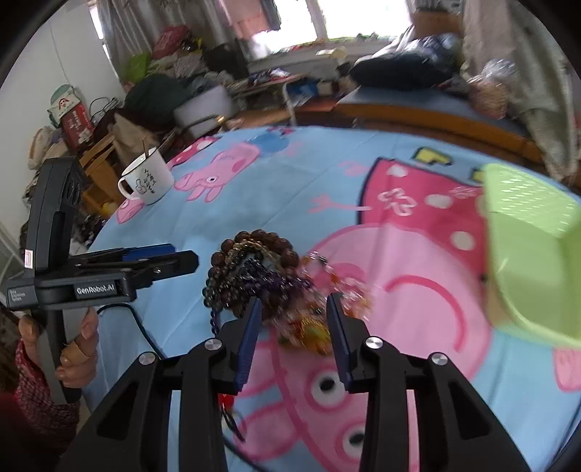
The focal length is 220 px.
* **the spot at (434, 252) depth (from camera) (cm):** 16.3
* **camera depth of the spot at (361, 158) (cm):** 27.8
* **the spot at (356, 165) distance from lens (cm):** 27.0
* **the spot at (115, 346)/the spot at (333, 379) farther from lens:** spot at (115, 346)
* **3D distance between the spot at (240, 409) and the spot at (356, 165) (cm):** 29.2
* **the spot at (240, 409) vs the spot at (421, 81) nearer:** spot at (240, 409)
